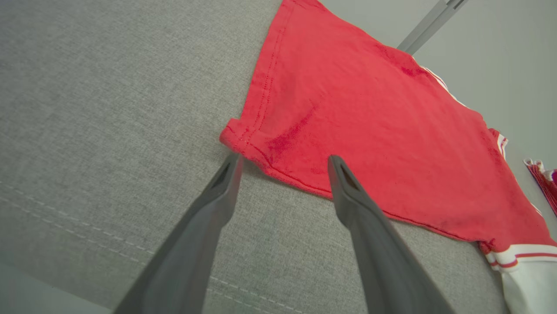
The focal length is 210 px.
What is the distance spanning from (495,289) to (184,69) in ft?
1.100

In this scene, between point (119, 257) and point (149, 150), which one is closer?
point (119, 257)

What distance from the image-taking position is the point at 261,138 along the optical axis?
0.435 feet

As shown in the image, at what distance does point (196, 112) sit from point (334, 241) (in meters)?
0.131

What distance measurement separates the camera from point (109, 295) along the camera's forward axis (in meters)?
0.099

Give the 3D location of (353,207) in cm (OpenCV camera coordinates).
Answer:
(2.8, 2.2, 7.8)

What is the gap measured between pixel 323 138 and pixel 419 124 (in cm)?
14.7

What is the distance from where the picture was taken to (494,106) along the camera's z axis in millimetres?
729

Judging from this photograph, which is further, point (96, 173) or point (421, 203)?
point (421, 203)

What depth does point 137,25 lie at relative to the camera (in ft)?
0.533

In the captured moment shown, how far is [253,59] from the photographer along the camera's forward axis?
194 mm

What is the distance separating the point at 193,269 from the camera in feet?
0.197

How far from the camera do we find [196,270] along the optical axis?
6.2 centimetres

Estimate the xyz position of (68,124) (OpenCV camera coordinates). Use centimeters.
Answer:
(-12.0, -1.4, 11.7)

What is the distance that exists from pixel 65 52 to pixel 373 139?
245 mm

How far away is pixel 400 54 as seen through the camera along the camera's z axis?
1.090ft

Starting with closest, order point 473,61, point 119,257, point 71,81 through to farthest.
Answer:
point 119,257, point 71,81, point 473,61

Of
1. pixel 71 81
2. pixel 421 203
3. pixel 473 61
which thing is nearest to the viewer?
pixel 71 81

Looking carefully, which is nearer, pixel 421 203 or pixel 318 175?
pixel 318 175

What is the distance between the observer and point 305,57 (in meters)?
0.222

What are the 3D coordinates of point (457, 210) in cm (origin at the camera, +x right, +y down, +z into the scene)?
(16.2, 5.6, 18.6)

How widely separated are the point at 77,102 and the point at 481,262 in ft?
1.134

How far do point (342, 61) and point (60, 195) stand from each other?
0.894 feet
